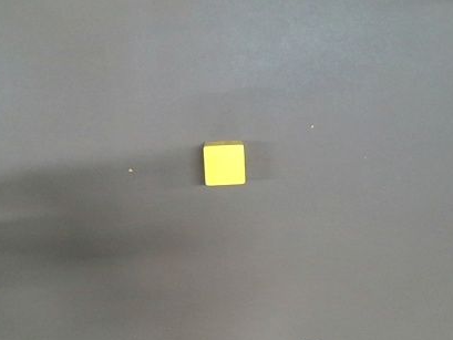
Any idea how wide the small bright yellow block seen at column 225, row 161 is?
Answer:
Approximately 4.9cm.
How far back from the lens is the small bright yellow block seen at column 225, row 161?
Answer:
52.6cm.
